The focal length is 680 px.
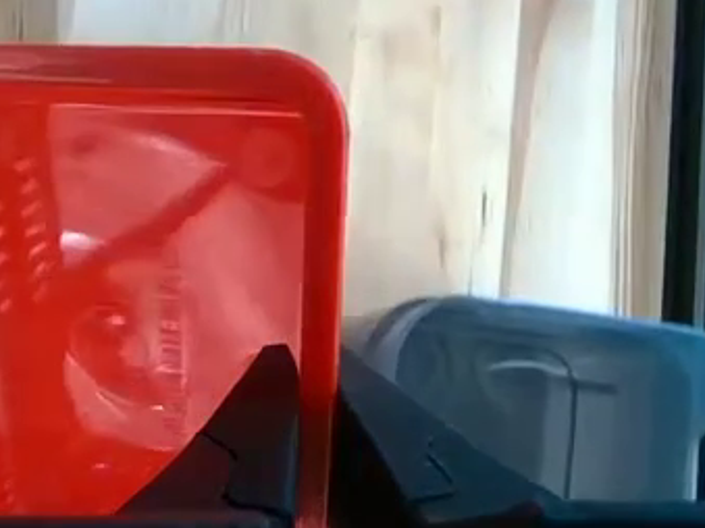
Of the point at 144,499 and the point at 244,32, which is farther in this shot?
the point at 244,32

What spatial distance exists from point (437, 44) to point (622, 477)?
237mm

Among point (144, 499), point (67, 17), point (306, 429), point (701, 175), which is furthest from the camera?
point (701, 175)

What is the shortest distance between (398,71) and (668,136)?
0.164m

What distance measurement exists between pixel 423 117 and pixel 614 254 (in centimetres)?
13.0

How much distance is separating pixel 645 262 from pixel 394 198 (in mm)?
150

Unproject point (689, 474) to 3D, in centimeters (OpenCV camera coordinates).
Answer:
(15.6, 9.9, 34.6)

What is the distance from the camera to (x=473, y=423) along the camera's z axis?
348mm

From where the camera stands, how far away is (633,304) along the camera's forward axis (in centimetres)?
39.1

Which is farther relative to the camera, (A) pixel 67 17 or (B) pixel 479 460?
(A) pixel 67 17

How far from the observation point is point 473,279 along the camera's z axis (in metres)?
0.357

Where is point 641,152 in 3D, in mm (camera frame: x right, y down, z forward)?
(156, -61, 400)

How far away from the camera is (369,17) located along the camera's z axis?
1.129 ft

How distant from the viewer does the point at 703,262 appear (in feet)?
1.334

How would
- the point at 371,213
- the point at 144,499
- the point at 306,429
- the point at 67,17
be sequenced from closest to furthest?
the point at 144,499
the point at 306,429
the point at 67,17
the point at 371,213

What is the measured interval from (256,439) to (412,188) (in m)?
0.284

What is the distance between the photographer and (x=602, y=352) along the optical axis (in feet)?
1.209

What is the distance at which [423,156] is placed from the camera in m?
0.351

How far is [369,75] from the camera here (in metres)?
0.342

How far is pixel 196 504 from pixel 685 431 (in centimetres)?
33.8

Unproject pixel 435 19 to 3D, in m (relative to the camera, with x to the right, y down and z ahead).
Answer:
(0.041, -0.126, 0.358)

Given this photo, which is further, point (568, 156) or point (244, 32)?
point (568, 156)

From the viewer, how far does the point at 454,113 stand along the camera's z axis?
14.13 inches
